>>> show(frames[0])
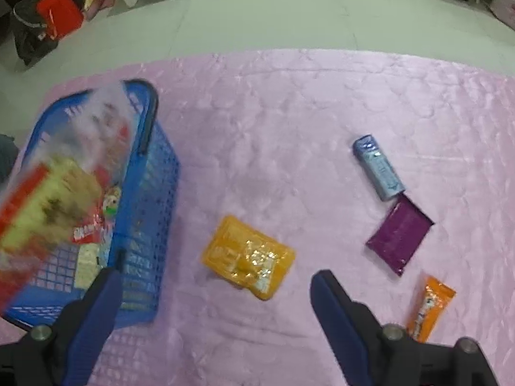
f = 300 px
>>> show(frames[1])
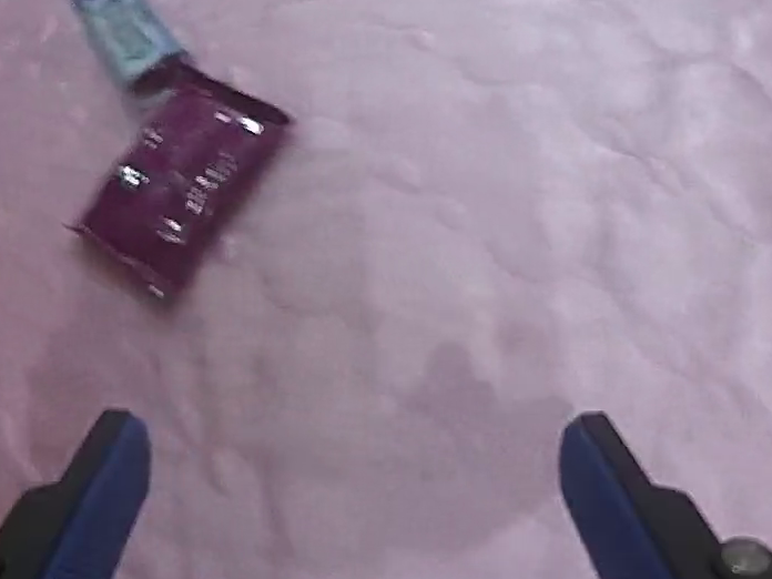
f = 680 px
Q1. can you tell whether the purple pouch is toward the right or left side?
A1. left

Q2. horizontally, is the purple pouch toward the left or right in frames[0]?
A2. right

